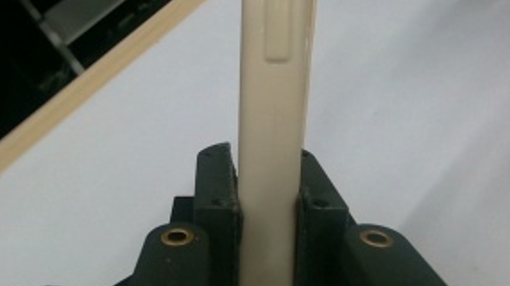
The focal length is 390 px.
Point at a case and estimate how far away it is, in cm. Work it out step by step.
Pixel: (274, 117)
Edge pixels: (238, 149), (301, 153)
Span in pixels = √((301 - 238)² + (153 - 149)²) = 63 px
Physical span ≈ 1.3 cm
Distance = focal length · physical span / span in pixels = 390 · 1.3 / 63 = 8.0 cm
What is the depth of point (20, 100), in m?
1.39
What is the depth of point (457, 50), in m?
0.25
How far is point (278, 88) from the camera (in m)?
0.07
